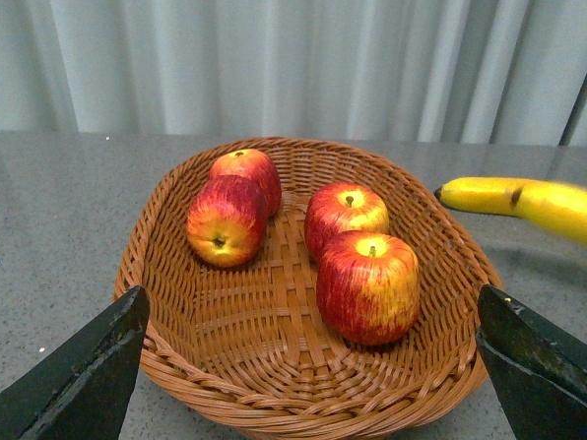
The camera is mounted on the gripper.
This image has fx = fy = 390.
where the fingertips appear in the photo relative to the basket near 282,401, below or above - Above.
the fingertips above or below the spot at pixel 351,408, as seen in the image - Above.
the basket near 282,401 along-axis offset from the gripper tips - 22 millimeters.
